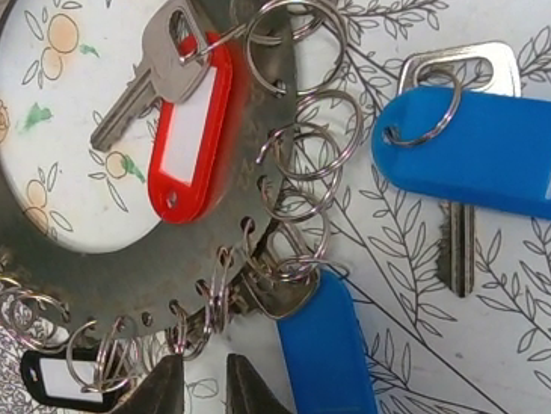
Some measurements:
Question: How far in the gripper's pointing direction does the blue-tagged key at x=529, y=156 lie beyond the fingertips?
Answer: Approx. 1.4 cm.

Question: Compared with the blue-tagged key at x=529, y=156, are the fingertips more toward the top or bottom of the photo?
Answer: Bottom.

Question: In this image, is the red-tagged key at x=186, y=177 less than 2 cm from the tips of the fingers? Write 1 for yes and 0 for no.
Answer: 0

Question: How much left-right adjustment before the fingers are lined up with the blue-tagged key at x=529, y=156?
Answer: Right 6.4 cm.

